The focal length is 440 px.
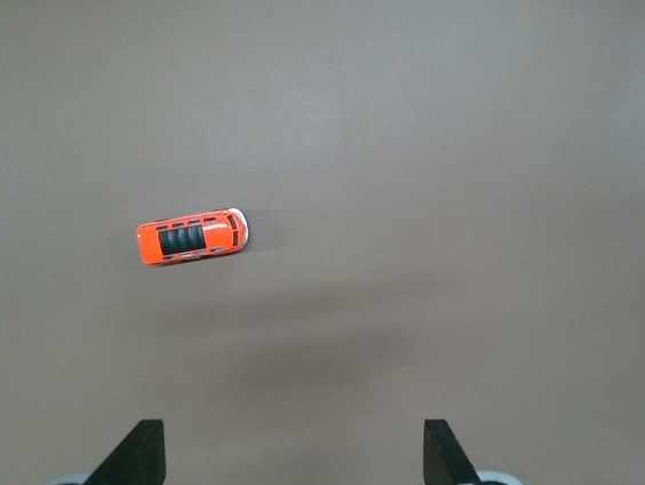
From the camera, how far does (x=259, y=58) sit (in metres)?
0.53

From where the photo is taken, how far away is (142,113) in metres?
0.53

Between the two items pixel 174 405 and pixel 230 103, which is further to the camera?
pixel 174 405

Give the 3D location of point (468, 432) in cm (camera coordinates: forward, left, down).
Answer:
(59.0, -19.9, 26.0)

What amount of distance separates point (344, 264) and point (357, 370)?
14.3 centimetres

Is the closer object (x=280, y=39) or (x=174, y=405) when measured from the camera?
(x=280, y=39)

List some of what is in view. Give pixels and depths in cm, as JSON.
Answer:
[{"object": "bus", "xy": [192, 237], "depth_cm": 50.0}]

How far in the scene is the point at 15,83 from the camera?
0.52 meters

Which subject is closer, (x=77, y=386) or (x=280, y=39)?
(x=280, y=39)

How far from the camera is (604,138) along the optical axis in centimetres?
55.4

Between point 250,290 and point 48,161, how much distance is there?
29.0cm

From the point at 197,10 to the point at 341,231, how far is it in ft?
1.01

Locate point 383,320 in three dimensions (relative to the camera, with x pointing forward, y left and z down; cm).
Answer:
(57.0, -8.0, 10.2)

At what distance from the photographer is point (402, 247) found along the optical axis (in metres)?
0.56

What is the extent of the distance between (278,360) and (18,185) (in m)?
0.39

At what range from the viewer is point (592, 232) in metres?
0.57

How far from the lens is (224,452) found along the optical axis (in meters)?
0.58

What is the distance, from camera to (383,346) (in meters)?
0.57
